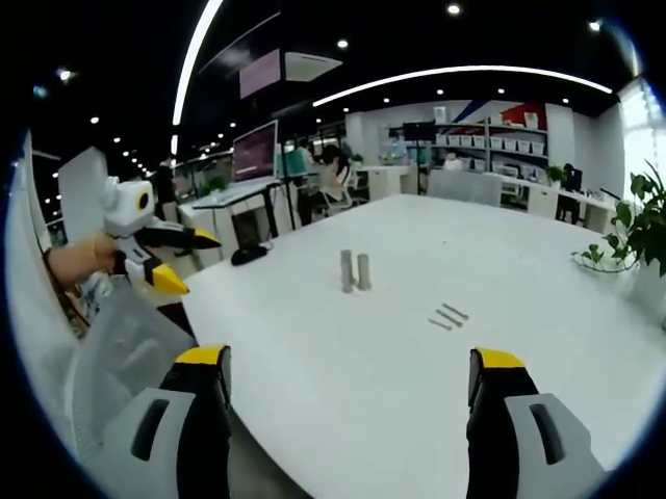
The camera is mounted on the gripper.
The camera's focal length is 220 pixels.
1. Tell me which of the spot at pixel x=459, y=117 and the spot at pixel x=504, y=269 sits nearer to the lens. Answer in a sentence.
Comparing the spot at pixel x=459, y=117 and the spot at pixel x=504, y=269, the smaller distance from the camera belongs to the spot at pixel x=504, y=269.
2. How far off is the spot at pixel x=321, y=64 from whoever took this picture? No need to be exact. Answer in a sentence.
The range from the camera to the spot at pixel x=321, y=64 is 8 feet.
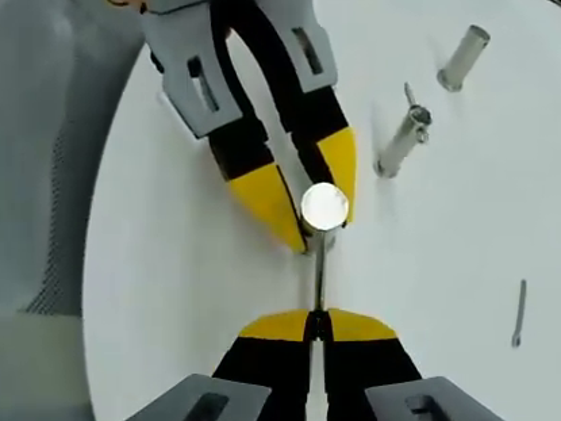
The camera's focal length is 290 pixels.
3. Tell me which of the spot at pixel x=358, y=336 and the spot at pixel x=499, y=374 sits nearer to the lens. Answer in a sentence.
Comparing the spot at pixel x=358, y=336 and the spot at pixel x=499, y=374, the smaller distance from the camera belongs to the spot at pixel x=358, y=336.
